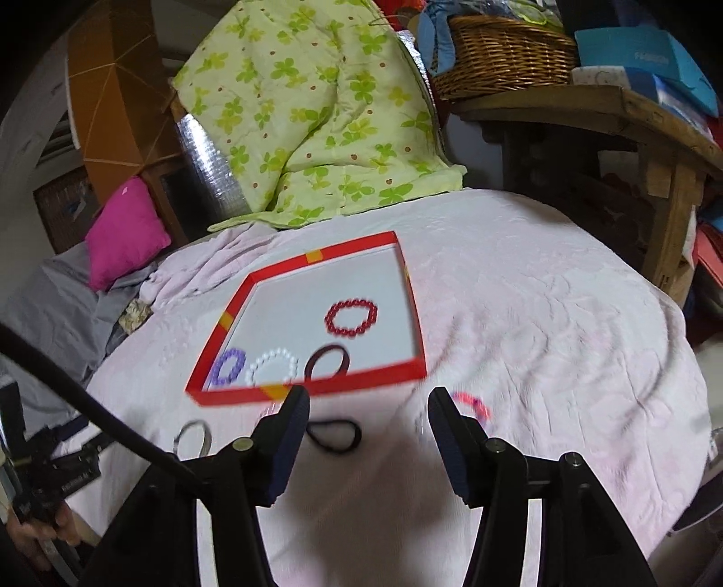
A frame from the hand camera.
**Question:** Is the distance from the camera to pixel (578, 352) greater than the distance to the green floral quilt at (312, 118)? True or false?
**Answer:** False.

**Question:** Tell me the distance from the viewpoint to the shallow red tray at (316, 389). Round it.
**Answer:** ~0.24 metres.

**Question:** Say the depth of pixel (598, 394). Round it.
**Answer:** ~0.17 metres.

**Question:** Which of pixel (187, 149) and pixel (602, 270) is at the front, depth-wise?
**Answer:** Pixel (602, 270).

**Question:** Need depth of pixel (490, 103) from the camera. Round it.
**Answer:** ~0.46 metres.

**Question:** Let me know the depth of pixel (234, 147). Round it.
**Answer:** ~0.81 metres.

**Question:** Guess how far pixel (144, 431) is from the lens. Round it.
**Answer:** ~0.27 metres.

